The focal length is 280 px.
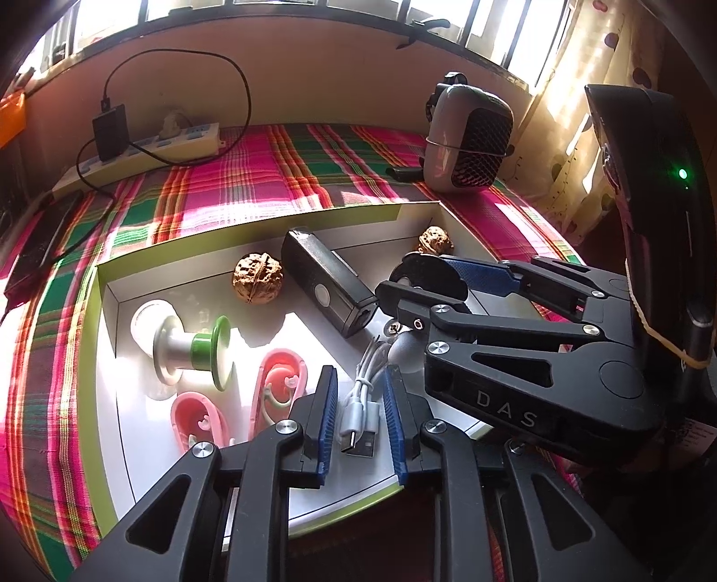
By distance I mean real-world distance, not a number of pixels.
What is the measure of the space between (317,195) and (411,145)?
0.259m

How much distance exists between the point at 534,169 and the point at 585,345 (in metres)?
0.701

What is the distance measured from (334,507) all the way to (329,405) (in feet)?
0.163

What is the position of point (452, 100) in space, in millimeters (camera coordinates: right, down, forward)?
(92, -200, 204)

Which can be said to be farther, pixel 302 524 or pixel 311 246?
pixel 311 246

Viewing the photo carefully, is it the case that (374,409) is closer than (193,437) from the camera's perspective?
No

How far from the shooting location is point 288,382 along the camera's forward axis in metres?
0.111

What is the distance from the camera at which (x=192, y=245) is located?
0.131m

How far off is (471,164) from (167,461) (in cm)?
34.8

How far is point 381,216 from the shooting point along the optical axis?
0.603 feet

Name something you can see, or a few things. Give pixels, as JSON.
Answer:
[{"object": "white USB cable", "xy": [361, 410]}]

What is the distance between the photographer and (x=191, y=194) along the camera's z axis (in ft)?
0.682

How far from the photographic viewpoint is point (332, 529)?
0.088m

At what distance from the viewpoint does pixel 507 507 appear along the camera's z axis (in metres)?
0.048

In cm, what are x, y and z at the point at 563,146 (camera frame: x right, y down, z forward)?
(49.8, -38.5, 45.0)

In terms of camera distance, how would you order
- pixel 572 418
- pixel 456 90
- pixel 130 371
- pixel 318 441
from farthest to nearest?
pixel 456 90 > pixel 130 371 > pixel 318 441 > pixel 572 418

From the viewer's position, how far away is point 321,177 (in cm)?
25.8

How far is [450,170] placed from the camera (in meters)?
0.254
